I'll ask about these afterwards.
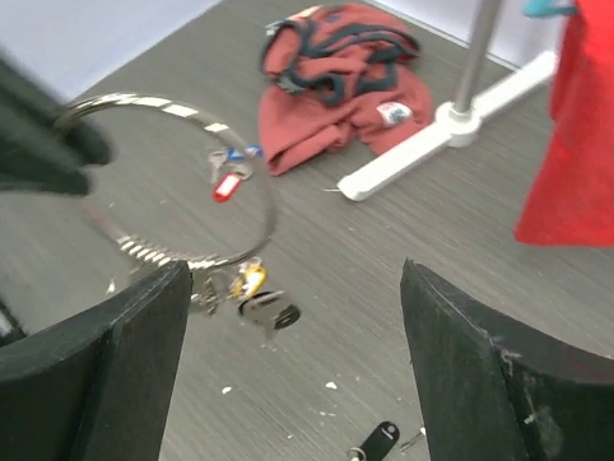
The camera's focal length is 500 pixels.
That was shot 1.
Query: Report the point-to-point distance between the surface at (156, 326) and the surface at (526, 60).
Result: around 30 inches
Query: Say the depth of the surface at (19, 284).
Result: around 24 inches
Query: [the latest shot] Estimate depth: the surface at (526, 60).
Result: around 29 inches
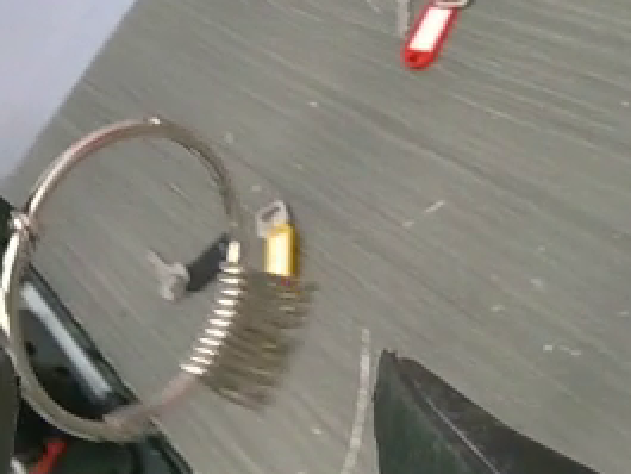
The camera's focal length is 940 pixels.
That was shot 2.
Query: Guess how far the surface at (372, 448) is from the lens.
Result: around 18 inches
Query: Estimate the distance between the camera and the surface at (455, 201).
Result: around 20 inches
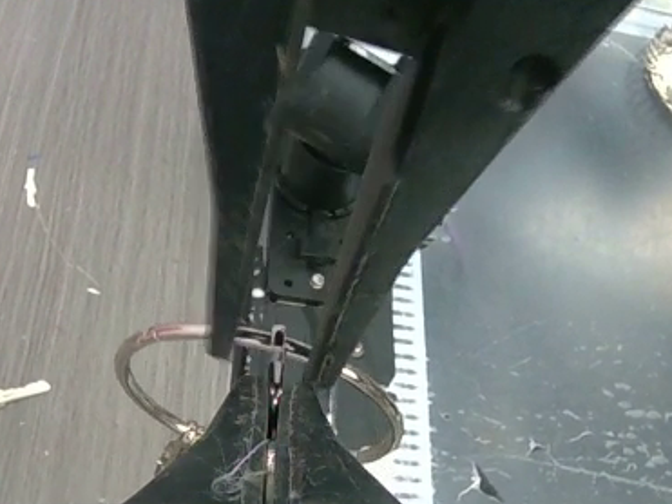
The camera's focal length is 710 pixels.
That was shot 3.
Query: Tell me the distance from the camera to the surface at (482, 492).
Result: around 18 inches
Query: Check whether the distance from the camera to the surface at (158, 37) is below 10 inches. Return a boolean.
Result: false
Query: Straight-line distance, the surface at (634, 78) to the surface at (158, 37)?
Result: around 18 inches
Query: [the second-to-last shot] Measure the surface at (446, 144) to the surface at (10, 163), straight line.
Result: around 19 inches
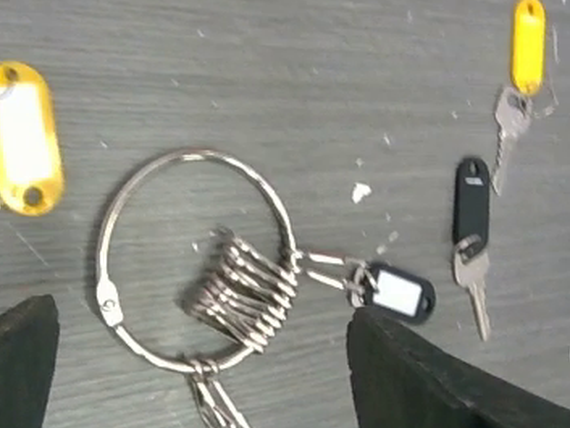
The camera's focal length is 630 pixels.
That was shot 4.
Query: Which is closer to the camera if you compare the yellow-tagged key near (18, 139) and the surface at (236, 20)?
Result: the yellow-tagged key near (18, 139)
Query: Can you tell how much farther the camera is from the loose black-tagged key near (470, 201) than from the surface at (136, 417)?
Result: around 4 inches
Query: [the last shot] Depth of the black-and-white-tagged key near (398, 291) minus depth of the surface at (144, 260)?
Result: around 3 inches
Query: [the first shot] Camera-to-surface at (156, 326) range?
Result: around 5 inches
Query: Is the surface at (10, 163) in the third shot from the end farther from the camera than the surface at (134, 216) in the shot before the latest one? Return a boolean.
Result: true
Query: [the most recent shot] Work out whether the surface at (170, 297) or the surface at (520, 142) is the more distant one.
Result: the surface at (520, 142)
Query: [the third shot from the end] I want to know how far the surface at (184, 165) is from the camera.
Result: around 26 inches
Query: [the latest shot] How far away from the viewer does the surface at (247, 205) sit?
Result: around 10 inches
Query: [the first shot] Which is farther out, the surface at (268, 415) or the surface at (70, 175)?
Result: the surface at (268, 415)
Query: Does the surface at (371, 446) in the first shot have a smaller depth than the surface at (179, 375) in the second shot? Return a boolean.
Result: true
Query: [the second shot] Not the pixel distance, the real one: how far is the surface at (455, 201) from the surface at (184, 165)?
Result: around 9 inches
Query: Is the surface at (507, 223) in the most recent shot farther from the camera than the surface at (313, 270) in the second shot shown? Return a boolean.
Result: false
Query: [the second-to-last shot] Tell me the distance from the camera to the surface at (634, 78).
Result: around 29 inches
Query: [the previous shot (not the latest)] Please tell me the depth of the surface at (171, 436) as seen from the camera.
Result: around 17 inches
